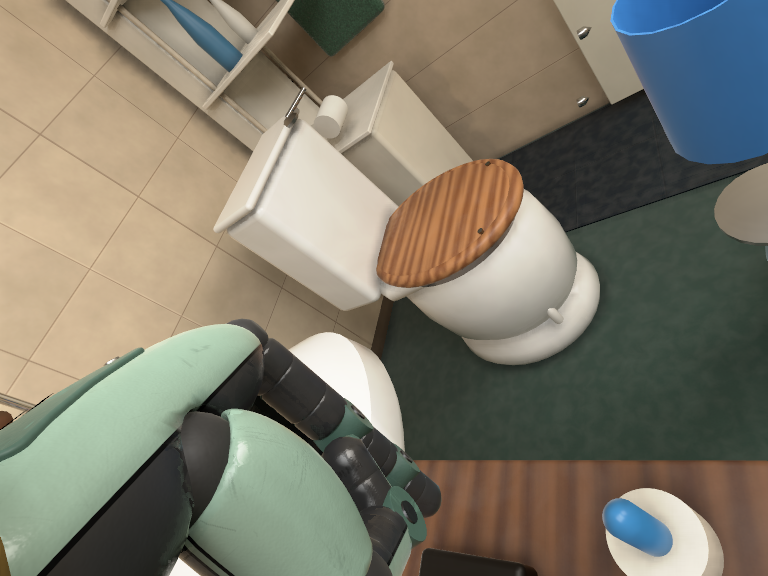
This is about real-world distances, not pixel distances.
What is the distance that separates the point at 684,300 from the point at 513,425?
2.067 ft

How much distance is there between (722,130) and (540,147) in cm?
201.6

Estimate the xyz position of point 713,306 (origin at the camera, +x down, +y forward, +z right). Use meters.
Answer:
(0.051, 1.246, 0.906)

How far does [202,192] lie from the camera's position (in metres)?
1.683

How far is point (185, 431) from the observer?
7.2 centimetres

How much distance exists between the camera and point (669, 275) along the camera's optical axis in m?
1.377

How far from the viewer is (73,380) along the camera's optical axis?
49.32 inches

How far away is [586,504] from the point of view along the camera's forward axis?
424mm

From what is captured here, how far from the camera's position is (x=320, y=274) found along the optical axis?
138.4 cm

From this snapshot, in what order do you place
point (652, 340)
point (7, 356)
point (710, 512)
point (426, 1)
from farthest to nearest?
1. point (426, 1)
2. point (652, 340)
3. point (7, 356)
4. point (710, 512)

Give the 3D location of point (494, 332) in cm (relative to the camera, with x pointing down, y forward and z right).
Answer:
(14.2, 144.3, 35.2)

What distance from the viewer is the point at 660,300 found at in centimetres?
135.6

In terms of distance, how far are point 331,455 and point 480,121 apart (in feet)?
7.416

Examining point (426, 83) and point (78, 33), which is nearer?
point (78, 33)

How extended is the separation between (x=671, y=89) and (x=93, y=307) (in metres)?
1.492

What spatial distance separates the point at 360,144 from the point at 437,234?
566 millimetres

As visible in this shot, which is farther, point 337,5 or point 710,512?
point 337,5

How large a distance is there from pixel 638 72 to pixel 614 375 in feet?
4.128

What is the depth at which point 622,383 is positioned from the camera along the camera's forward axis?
1308 mm

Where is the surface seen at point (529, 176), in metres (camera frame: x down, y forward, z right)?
(-0.507, 2.059, 0.661)

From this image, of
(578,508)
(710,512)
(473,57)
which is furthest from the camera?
(473,57)

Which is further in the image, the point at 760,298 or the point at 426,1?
the point at 426,1

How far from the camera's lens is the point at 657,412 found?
120.6 centimetres
